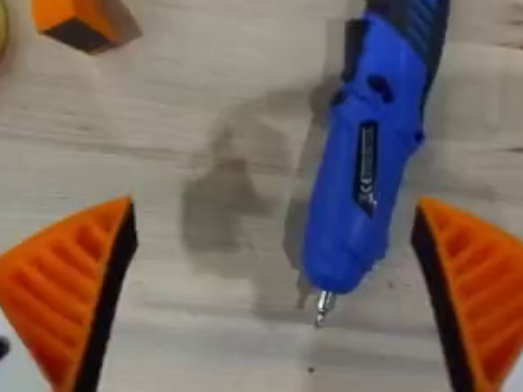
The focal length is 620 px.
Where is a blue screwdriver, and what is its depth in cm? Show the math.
Position in the image: (394, 39)
Edges: (330, 118), (423, 138)
Size in the image = √((423 - 330)² + (138 - 118)²) = 95 px
True size ≈ 5.3 cm
Distance = focal length × true size / size in the image = 620 × 5.3 / 95 = 34.6 cm
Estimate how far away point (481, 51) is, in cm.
36.7
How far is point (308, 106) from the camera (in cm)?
36.9
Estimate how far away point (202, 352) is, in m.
0.381
